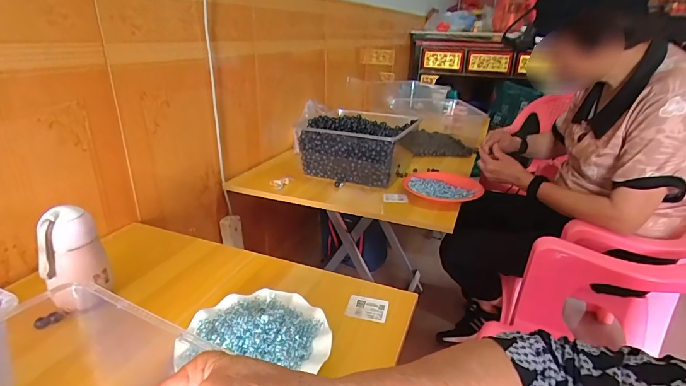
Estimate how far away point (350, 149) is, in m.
1.078
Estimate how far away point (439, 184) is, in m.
0.975
